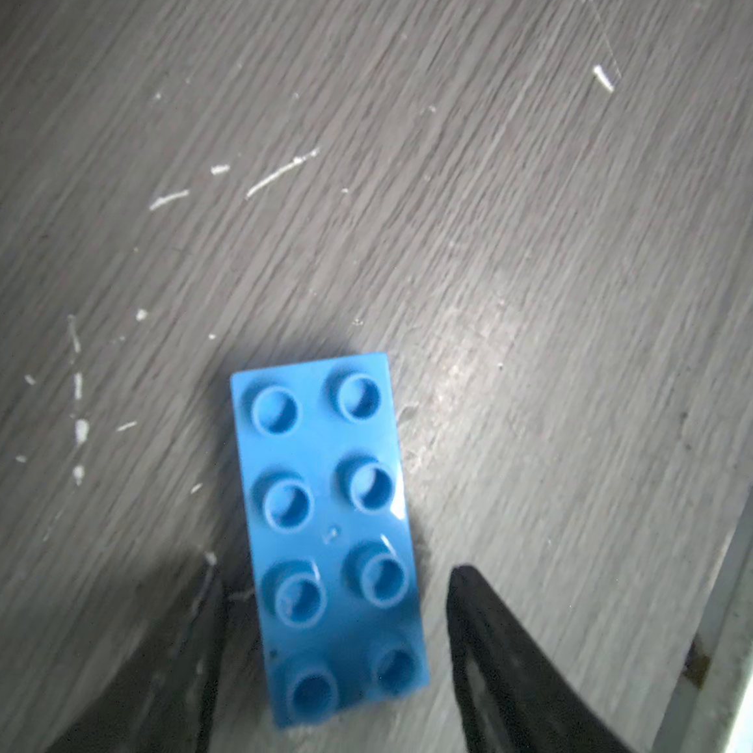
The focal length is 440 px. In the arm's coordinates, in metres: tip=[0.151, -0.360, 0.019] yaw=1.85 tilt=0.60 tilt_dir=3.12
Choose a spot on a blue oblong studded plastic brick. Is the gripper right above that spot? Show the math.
Blue oblong studded plastic brick: pixel (315, 413)
Going straight down, the gripper lands at: (328, 594)
Offset right in the image: about -0.006 m
Offset up in the image: about 0.038 m
Image right, in the arm's axes = (cos(yaw), sin(yaw)) = (cos(1.85), sin(1.85)) = (-0.276, 0.961)
Image up, in the arm's axes = (-sin(yaw), cos(yaw)) = (-0.961, -0.276)
Move = offset right * image right + offset up * image up = -0.006 * (-0.276, 0.961) + 0.038 * (-0.961, -0.276) = (-0.035, -0.016) m
Target = tip + move = (0.151, -0.360) + (-0.035, -0.016) = (0.116, -0.376) m
Distance to move = sqrt((-0.035)^2 + (-0.016)^2) = 0.038 m
Lined up (within 0.02 m)? 0.038 >= 0.02, so no
